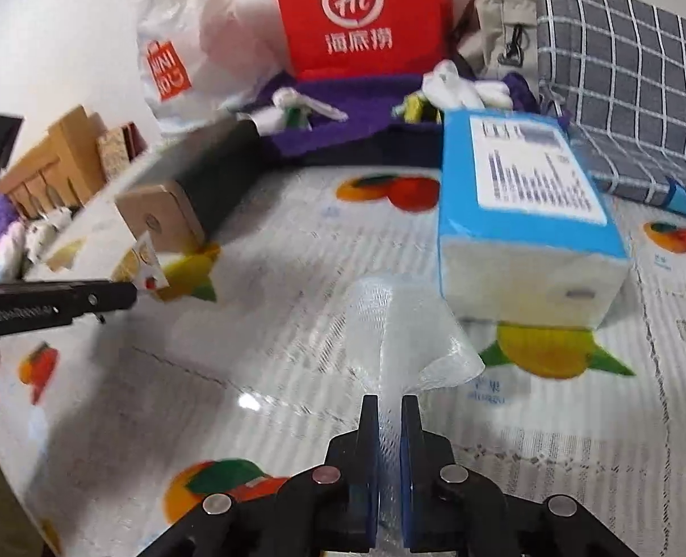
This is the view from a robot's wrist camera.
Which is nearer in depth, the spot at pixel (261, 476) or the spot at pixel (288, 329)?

spot at pixel (261, 476)

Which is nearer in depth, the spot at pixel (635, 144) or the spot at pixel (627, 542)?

spot at pixel (627, 542)

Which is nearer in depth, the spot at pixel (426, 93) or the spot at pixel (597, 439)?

spot at pixel (597, 439)

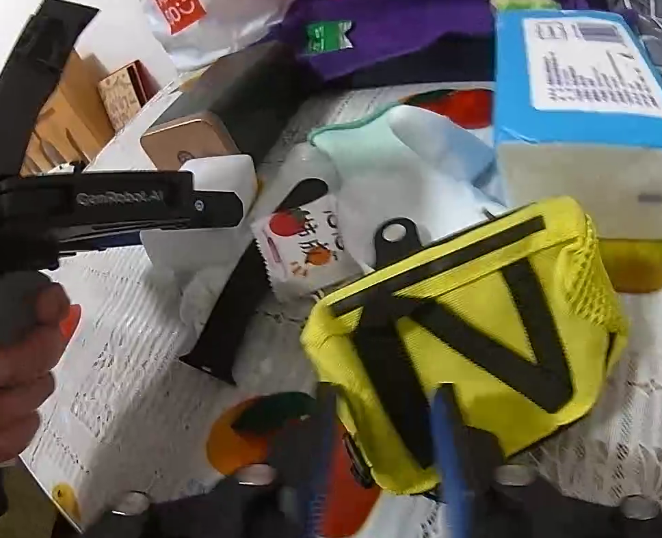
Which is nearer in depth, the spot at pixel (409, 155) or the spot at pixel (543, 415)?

spot at pixel (543, 415)

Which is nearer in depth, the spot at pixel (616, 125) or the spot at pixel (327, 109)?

spot at pixel (616, 125)

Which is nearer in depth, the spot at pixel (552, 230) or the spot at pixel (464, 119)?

spot at pixel (552, 230)

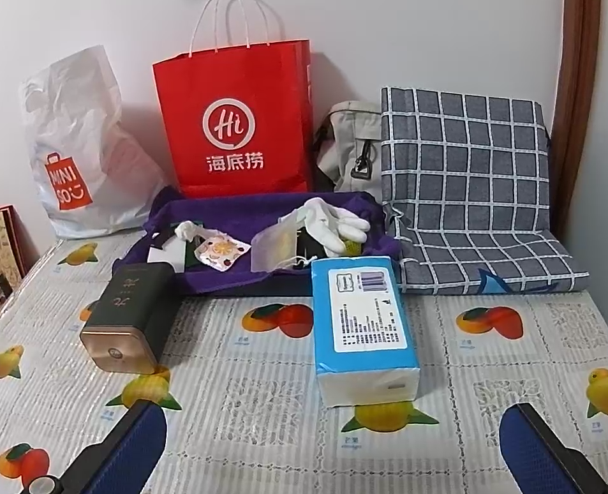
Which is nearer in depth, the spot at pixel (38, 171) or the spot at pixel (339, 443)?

spot at pixel (339, 443)

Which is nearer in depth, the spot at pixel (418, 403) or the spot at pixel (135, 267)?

spot at pixel (418, 403)

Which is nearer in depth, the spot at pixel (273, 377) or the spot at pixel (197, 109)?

spot at pixel (273, 377)

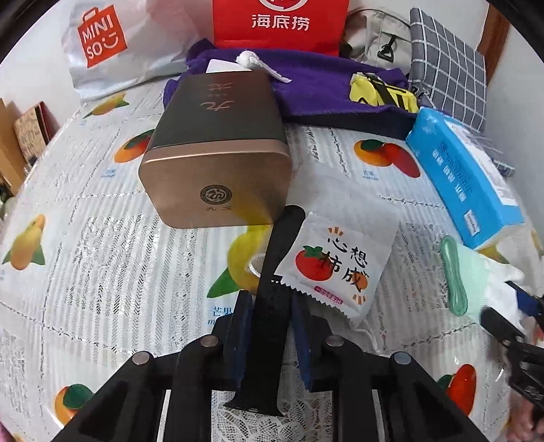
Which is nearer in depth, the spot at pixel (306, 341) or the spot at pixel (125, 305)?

spot at pixel (306, 341)

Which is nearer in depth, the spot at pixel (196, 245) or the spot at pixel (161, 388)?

spot at pixel (161, 388)

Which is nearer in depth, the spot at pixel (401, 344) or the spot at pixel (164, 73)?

spot at pixel (401, 344)

